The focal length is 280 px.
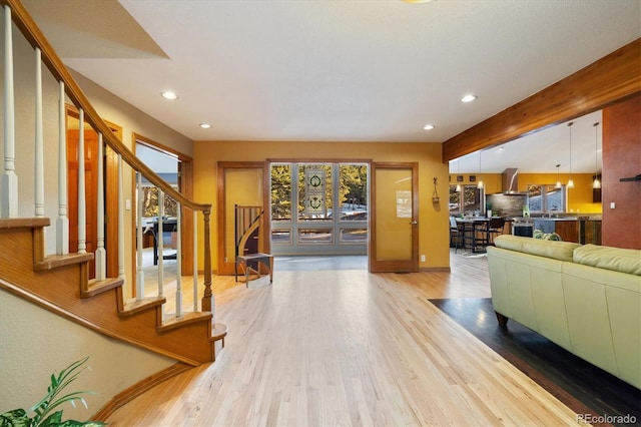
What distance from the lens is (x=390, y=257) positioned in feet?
16.9

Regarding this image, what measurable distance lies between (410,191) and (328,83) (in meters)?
3.09

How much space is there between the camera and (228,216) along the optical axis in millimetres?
4934

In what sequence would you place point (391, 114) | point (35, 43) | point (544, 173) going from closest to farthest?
point (35, 43) → point (391, 114) → point (544, 173)

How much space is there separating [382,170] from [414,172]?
0.58 m

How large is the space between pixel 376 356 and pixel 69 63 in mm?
3497

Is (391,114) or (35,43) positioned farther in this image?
(391,114)

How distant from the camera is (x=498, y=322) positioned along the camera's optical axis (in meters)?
2.78

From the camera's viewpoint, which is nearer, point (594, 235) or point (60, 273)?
point (60, 273)

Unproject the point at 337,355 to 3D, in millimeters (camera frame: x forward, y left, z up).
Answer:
(2195, -131, -1125)

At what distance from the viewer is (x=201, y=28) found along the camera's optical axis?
1.84m

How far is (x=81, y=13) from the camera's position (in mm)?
1798

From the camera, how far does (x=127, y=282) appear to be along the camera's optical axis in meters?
3.24

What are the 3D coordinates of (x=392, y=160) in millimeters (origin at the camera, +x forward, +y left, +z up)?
(5051, -1308, 961)

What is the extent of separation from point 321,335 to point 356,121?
9.02 feet

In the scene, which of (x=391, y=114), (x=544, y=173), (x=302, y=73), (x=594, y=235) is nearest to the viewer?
(x=302, y=73)

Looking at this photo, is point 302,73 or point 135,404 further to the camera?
point 302,73

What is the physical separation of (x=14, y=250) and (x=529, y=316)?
3.28m

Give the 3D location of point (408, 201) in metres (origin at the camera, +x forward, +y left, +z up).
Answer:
(5.17, -1.64, 0.22)

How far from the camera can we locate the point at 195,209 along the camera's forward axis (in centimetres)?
223

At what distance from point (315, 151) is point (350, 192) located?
3.01m

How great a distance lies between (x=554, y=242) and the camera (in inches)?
87.4

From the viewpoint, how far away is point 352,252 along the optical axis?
7410 millimetres
